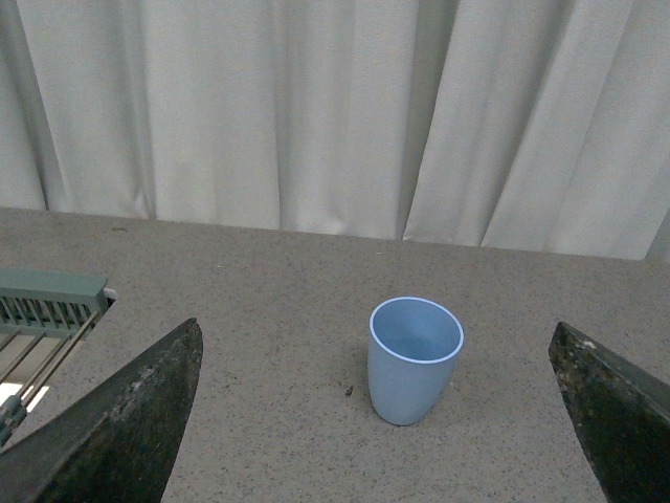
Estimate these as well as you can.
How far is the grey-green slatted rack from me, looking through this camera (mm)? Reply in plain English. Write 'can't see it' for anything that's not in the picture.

Depth: 505 millimetres.

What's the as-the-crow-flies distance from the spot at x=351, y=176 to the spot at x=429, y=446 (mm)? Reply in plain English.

~394 millimetres

